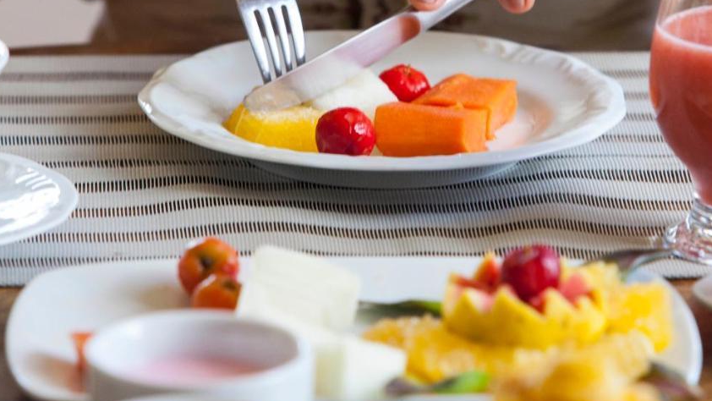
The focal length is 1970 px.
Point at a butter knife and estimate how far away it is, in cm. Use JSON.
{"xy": [360, 51], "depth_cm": 101.6}
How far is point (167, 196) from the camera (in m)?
0.93
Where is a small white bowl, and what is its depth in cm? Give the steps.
Location: (201, 343)
Edge pixels: (84, 350), (311, 370)
Size in the image = sqrt((311 - 84)^2 + (370 - 350)^2) = 228 px
Physical size: about 7.7 cm
Depth = focal length * physical size / size in the image = 1970 * 7.7 / 228 = 66.5 cm
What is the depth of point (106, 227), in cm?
88.7
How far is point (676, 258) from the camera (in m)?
0.85
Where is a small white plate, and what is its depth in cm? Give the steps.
Location: (162, 289)
Edge pixels: (11, 321), (698, 343)
Size in the image = sqrt((698 - 11)^2 + (343 - 321)^2) = 687 px
Physical size: about 26.4 cm
Depth = focal length * physical size / size in the image = 1970 * 26.4 / 687 = 75.7 cm
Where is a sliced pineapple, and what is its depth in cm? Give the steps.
Location: (499, 358)
Edge pixels: (364, 336), (648, 358)
Size in the image = sqrt((648 - 364)^2 + (358 - 336)^2) = 285 px
Physical size: about 10.2 cm
Depth = focal length * physical size / size in the image = 1970 * 10.2 / 285 = 70.5 cm
